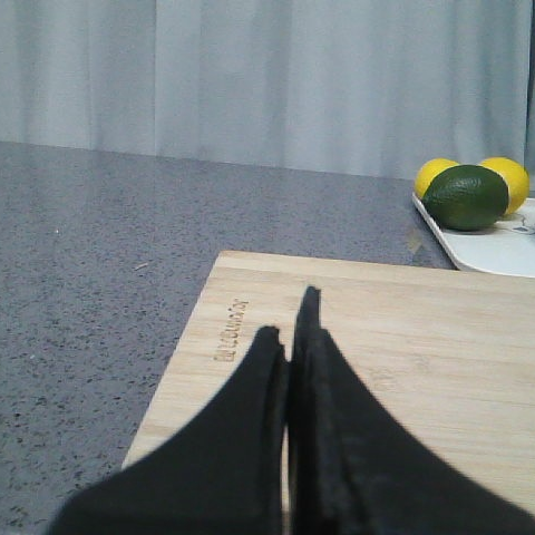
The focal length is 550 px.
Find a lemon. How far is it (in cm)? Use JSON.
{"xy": [512, 172], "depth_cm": 59.3}
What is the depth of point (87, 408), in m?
0.253
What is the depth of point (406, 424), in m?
0.237
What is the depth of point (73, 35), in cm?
71.6
